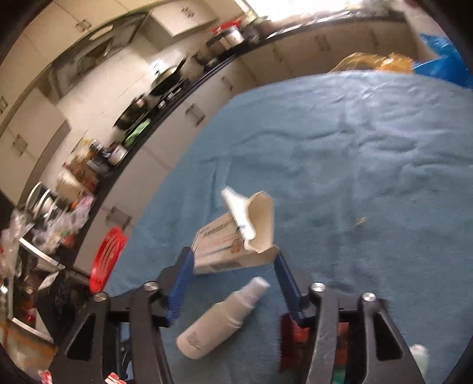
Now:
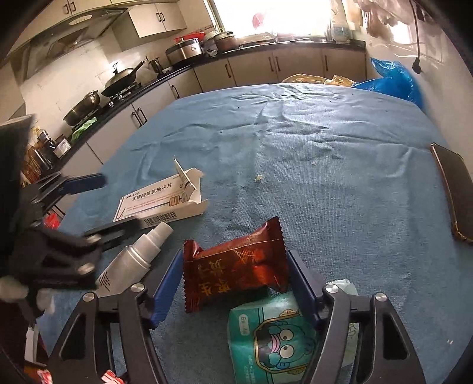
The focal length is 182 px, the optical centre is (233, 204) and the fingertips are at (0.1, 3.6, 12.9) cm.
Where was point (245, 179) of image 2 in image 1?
[345, 220]
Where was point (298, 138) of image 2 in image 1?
[395, 158]
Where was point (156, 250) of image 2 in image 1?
[249, 309]
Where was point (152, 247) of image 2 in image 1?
[244, 307]
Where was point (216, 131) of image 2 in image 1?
[298, 143]
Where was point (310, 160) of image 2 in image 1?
[411, 194]
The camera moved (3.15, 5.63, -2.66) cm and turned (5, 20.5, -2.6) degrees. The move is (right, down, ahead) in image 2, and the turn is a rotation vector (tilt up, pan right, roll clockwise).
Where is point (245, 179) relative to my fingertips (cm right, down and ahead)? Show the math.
In image 1: (345, 220)
Lens distortion: noticeable, but triangulation still works here
Without the rotation = (345, 220) rotated by (-5, -20.5, 2.6) degrees = (268, 236)
Shift in y = 236 - 179 = 57 px
Pixels from centre = 236 - 204 = 32 px
Depth = (focal length × move down - pixels from centre × move ahead) / shift = (182 × 5.63 - 32 × (-2.66)) / 57 = (1024.66 - (-85.12)) / 57 = 1109.78 / 57 = 19.5 cm
Right of the camera = (x - centre x) × depth / focal length = (245 - 233) × 19.5 / 182 = 1.3 cm
Down from the camera = (y - centre y) × depth / focal length = (179 - 204) × 19.5 / 182 = -2.7 cm
Offset = (right, down, depth) - fingertips = (1.3, -2.7, 19.5) - (0.1, 3.6, 12.9) = (1.2, -6.3, 6.6) cm
If I closed now, would that point be between the fingertips? no
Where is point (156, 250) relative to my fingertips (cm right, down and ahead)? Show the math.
In image 1: (249, 309)
Lens distortion: too large to triangulate
Depth ≈ 14.2 cm
Right of the camera ≈ -6.5 cm
Down from the camera ≈ 4.0 cm
Offset = (right, down, depth) - fingertips = (-6.5, 4.0, 14.2) - (0.1, 3.6, 12.9) = (-6.6, 0.4, 1.3) cm
If I closed now, would that point be between the fingertips? no
